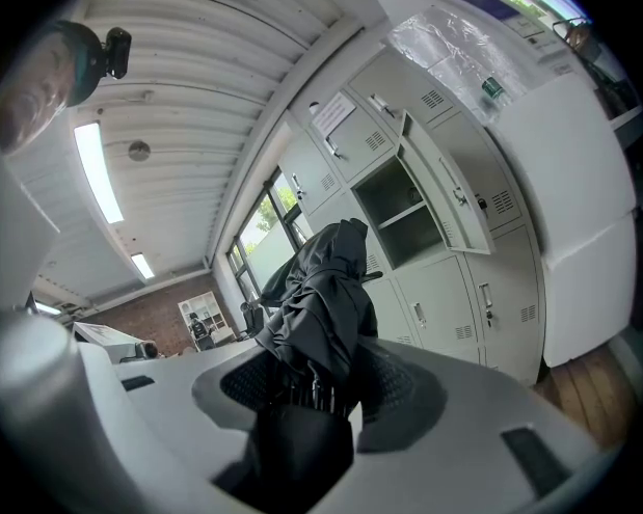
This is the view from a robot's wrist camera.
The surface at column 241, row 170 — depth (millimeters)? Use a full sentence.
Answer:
From the viewpoint of this photo, the surface at column 241, row 170 is 1802 mm away.
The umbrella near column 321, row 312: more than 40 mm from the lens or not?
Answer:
Yes
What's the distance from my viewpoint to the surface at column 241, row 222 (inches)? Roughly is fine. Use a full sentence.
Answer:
The estimated depth of the surface at column 241, row 222 from the camera is 111 in.
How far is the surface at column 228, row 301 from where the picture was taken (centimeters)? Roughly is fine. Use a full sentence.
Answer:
Along the camera's viewing axis, the surface at column 228, row 301 is 378 cm out.
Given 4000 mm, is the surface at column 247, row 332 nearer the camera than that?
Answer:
Yes
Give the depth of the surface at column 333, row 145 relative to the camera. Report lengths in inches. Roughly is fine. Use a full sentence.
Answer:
Relative to the camera, the surface at column 333, row 145 sits at a depth of 26 in.
